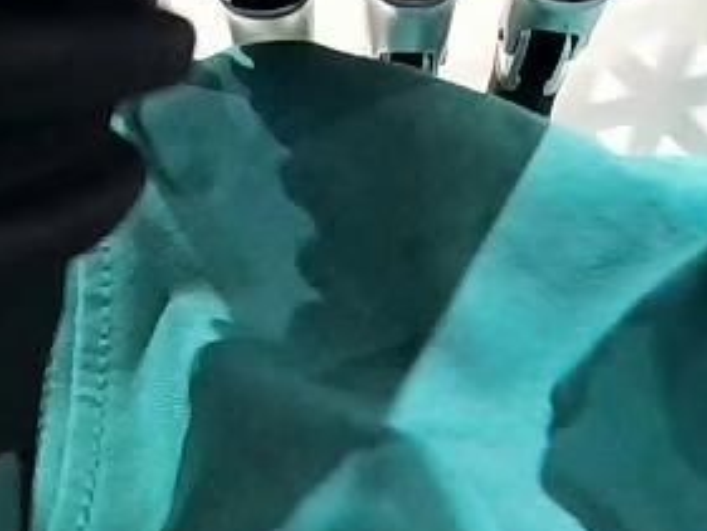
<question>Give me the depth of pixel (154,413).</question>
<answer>9.5 cm</answer>
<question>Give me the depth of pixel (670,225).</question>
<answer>10.4 cm</answer>
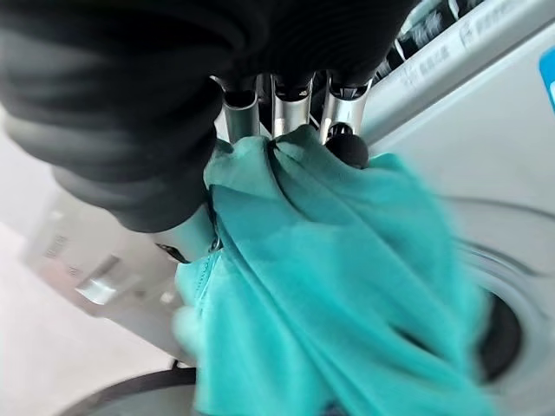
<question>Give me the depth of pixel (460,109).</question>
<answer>17.4 cm</answer>
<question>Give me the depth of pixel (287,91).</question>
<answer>11.2 cm</answer>
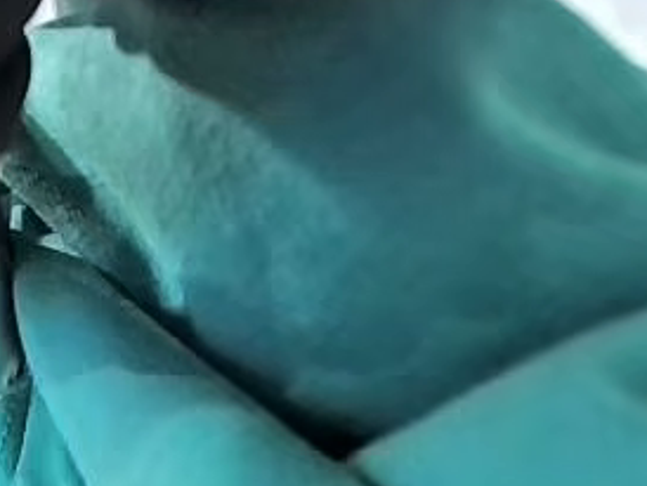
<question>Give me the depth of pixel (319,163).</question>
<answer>10.4 cm</answer>
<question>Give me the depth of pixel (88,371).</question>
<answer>9.5 cm</answer>
